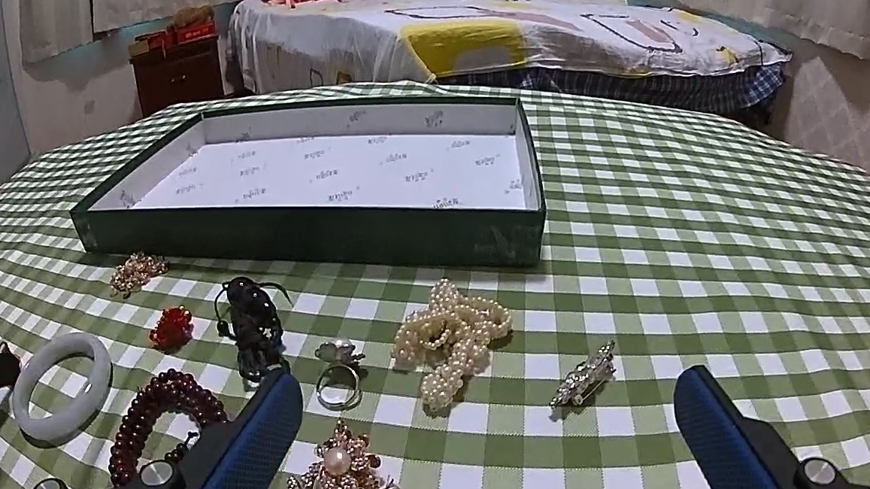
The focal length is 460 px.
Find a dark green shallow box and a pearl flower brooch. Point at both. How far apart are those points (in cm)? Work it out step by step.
Dark green shallow box: pixel (383, 182), depth ≈ 33.4 cm
Pearl flower brooch: pixel (450, 335), depth ≈ 19.4 cm
Gap across the image ≈ 10.5 cm
Depth gap = 33.4 − 19.4 = 14.0 cm
Straight-line distance = √(gap across the image² + depth gap²) = √(10.5² + 14.0²) = 17.5 cm
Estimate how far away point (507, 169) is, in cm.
35.4
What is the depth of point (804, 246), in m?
0.278
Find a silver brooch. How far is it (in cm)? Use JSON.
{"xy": [592, 372], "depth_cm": 17.5}
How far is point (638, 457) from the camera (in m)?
0.152
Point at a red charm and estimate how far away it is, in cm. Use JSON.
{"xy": [174, 331], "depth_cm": 18.6}
